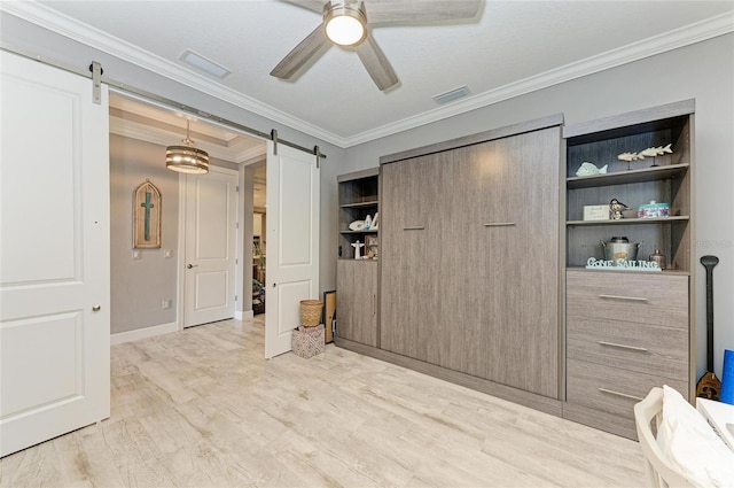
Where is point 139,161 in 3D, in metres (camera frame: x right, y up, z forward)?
(-3.06, 1.11, 3.92)

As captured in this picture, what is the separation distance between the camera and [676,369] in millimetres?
1796

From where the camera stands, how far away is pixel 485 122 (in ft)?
9.81

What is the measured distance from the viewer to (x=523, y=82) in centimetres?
267

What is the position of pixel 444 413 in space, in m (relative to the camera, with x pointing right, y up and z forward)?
(0.59, -1.29, 2.22)

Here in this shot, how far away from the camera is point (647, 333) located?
1884 millimetres

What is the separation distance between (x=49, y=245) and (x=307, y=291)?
2310 mm

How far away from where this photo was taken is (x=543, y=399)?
224 cm

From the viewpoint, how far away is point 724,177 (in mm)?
1969

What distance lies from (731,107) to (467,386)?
277 centimetres

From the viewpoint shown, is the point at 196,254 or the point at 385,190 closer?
the point at 385,190

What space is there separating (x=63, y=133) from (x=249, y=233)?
318 cm

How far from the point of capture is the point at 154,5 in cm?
187

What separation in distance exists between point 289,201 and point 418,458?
2.75 meters

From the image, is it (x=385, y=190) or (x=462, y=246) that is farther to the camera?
(x=385, y=190)

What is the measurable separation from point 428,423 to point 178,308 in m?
3.91

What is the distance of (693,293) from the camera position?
1.76 m

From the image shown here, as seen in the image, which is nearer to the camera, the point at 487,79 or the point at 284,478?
the point at 284,478

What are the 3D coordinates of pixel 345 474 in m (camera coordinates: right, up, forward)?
(-0.12, -1.29, 1.63)

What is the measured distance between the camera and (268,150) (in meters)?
3.29

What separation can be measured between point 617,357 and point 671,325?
367 millimetres

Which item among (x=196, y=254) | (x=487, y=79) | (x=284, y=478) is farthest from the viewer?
(x=196, y=254)

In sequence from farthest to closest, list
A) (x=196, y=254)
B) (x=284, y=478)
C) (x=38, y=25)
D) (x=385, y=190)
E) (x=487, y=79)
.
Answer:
1. (x=196, y=254)
2. (x=385, y=190)
3. (x=487, y=79)
4. (x=38, y=25)
5. (x=284, y=478)
